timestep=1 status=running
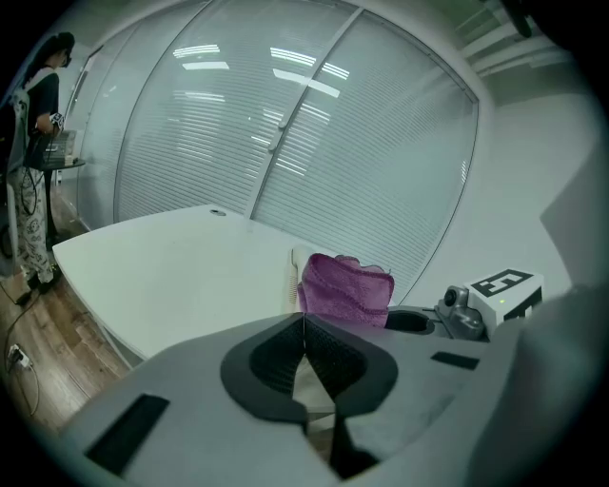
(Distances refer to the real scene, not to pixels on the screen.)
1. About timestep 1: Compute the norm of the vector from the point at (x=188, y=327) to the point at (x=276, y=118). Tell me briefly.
Best guess: 73 cm.
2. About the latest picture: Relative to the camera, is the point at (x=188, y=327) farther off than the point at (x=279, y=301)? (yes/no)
no
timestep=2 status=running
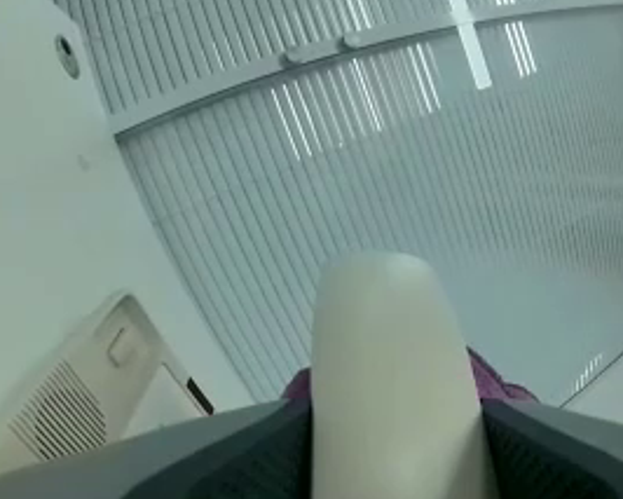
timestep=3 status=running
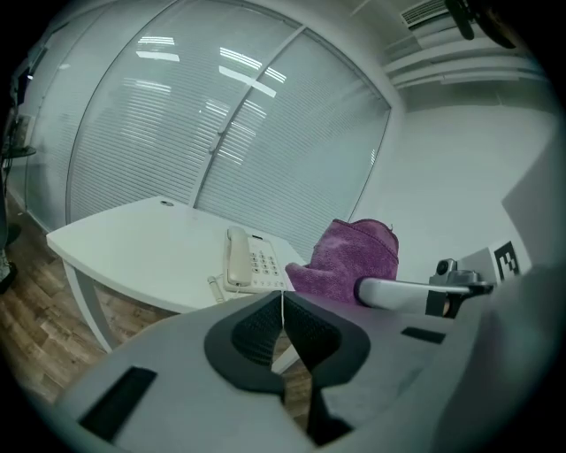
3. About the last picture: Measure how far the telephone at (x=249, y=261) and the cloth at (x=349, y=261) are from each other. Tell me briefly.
Straight line: 25 cm.
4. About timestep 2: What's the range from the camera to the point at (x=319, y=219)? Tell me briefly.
Close to 66 cm.
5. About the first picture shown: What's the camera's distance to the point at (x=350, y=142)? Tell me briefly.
Maybe 55 cm.
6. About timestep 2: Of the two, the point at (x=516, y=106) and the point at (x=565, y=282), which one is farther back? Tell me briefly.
My answer is the point at (x=565, y=282).
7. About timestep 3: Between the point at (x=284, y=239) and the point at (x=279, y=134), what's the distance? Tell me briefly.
It's about 67 cm.
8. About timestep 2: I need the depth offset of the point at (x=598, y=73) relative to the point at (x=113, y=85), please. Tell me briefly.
12 cm behind.
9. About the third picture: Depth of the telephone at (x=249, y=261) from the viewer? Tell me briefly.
The camera is 32 cm from the telephone at (x=249, y=261).
